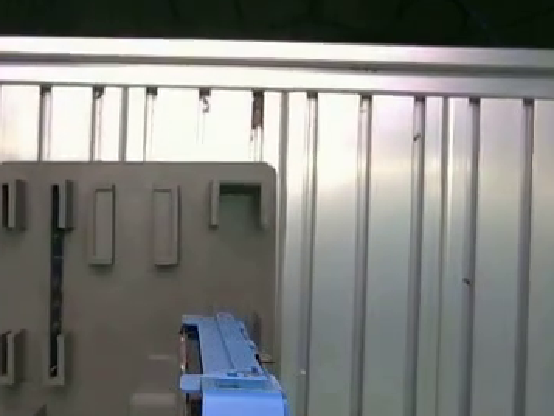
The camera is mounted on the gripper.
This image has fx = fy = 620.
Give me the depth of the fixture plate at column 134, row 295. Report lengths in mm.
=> 438 mm.
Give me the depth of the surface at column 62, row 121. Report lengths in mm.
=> 447 mm.
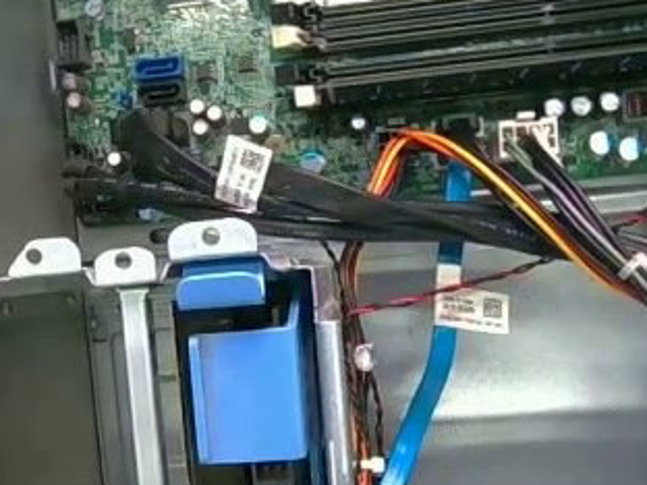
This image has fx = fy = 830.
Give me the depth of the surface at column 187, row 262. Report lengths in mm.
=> 160 mm.
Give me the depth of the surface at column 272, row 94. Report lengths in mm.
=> 302 mm.
